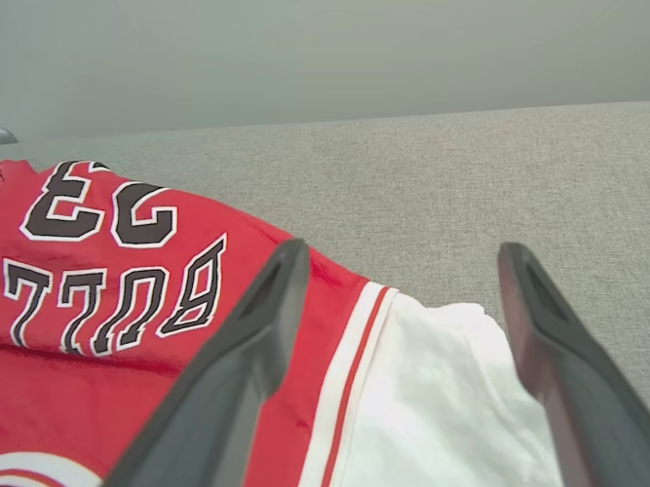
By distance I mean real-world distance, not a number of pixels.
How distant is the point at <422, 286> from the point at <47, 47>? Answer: about 71.8 centimetres
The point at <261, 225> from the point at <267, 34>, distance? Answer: about 39.6 centimetres
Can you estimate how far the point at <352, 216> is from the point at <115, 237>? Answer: about 14.7 centimetres
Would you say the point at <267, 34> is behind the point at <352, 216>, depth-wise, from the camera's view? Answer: yes
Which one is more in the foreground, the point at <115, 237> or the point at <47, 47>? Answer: the point at <115, 237>
